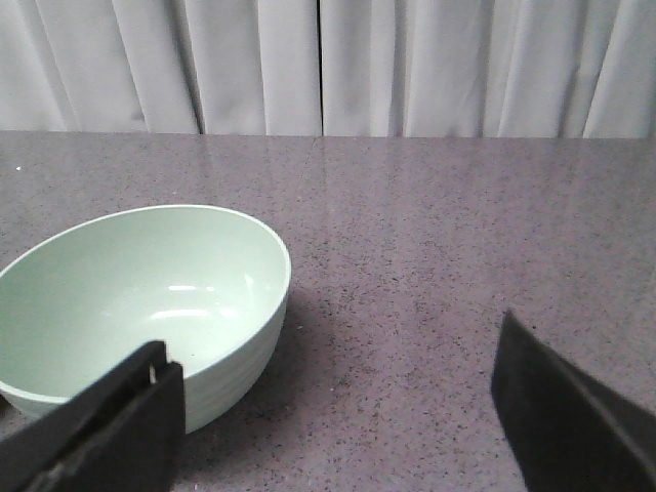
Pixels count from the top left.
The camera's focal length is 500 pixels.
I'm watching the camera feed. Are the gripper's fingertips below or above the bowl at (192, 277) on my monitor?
Below.
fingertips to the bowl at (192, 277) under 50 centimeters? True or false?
True.
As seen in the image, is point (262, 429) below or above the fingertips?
Below.
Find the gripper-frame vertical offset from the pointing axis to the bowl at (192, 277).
11.5 centimeters down.
